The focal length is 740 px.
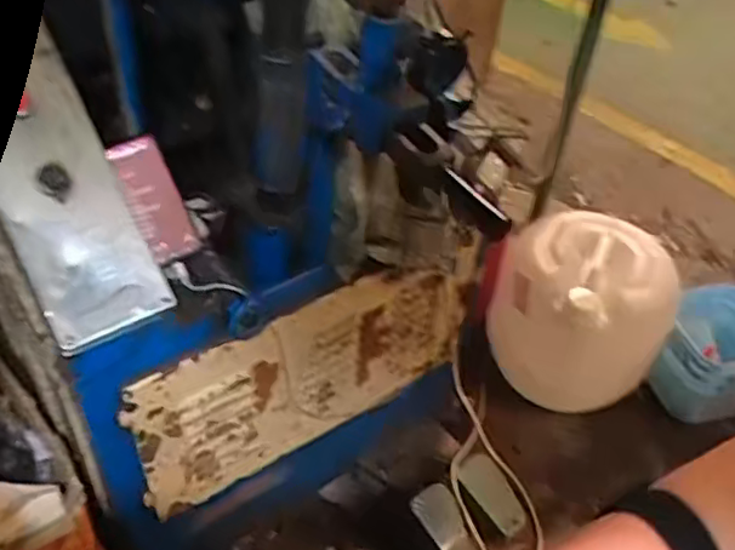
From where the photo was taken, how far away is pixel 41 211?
77.6 cm

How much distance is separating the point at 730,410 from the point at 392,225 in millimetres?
1108

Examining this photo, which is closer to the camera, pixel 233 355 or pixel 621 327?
pixel 233 355

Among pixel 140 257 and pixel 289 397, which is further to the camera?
pixel 289 397

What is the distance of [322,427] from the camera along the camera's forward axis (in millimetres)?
1124

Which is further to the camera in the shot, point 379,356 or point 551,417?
point 551,417

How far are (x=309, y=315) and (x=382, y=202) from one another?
177 mm

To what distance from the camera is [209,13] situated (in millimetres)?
931

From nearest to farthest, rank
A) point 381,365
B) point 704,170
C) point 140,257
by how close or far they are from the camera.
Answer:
point 140,257 → point 381,365 → point 704,170

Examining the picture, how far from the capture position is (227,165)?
1107 mm

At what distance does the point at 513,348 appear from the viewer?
150.3 cm

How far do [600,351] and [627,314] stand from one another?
0.099 meters

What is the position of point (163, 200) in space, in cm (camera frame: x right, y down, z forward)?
(-24.7, -9.0, 88.9)

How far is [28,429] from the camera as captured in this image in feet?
3.319

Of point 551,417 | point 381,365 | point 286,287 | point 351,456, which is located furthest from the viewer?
point 551,417

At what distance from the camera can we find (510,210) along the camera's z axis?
169.2cm

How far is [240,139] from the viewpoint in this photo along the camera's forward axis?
3.496 ft

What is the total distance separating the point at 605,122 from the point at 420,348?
134.3 cm

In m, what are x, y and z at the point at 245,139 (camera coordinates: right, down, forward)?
(-0.175, -0.195, 1.059)

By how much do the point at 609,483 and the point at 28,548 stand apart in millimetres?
1040

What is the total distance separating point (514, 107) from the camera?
219.0cm

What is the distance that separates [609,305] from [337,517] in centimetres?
62.2

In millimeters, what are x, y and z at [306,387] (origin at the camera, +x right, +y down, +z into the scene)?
(-87, 160, 1048)
